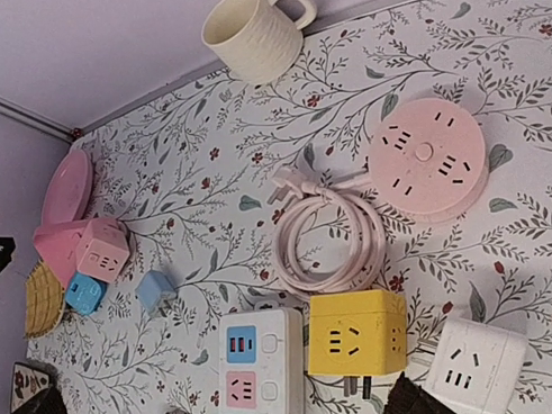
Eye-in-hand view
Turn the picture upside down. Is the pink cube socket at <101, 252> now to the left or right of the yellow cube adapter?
Right
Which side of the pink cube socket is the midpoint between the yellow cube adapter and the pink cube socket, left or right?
Right
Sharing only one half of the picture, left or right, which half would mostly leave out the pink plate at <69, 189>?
Right
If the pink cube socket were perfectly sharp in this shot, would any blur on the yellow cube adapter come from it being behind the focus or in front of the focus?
In front of the focus
